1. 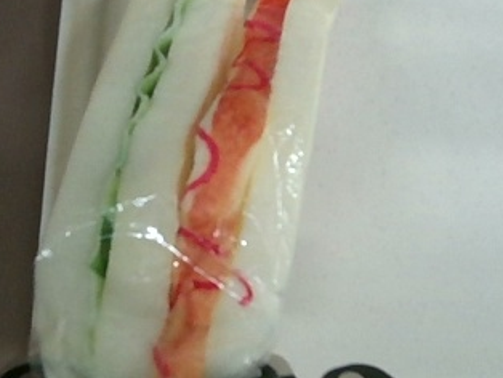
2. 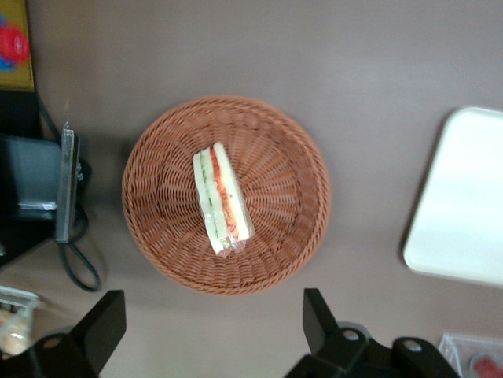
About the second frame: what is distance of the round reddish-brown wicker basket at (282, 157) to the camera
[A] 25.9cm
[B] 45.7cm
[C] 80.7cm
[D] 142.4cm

[B]

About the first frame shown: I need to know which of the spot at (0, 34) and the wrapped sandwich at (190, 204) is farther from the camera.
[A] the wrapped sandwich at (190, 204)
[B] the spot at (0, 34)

[B]

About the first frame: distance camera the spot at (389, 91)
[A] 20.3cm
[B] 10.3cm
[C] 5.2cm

[A]

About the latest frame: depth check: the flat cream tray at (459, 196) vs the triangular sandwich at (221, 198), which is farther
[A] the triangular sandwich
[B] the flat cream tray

[B]

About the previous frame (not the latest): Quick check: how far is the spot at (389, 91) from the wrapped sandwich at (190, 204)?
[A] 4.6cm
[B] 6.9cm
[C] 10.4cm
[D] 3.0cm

[C]

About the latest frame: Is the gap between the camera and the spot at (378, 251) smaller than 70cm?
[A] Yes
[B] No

[A]

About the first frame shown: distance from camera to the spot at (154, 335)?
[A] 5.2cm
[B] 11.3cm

[B]

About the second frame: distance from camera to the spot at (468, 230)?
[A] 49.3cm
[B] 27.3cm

[A]

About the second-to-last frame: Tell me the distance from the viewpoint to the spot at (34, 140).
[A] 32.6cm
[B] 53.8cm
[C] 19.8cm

[C]

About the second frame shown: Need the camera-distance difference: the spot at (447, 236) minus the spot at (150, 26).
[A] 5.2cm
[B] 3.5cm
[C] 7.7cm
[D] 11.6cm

[C]

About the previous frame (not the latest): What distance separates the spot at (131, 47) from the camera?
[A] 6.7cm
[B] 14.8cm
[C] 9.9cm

[B]

